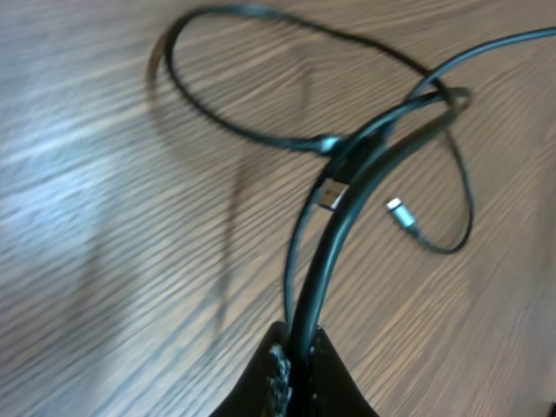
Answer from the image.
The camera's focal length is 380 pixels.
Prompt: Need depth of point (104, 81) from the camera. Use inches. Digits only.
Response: 7.0

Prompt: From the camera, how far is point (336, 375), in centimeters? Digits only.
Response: 6.5

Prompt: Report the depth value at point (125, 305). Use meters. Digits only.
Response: 0.184

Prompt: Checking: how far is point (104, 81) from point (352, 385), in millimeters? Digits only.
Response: 173

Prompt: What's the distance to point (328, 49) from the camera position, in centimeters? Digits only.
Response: 26.2

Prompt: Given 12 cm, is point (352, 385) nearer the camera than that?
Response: Yes.

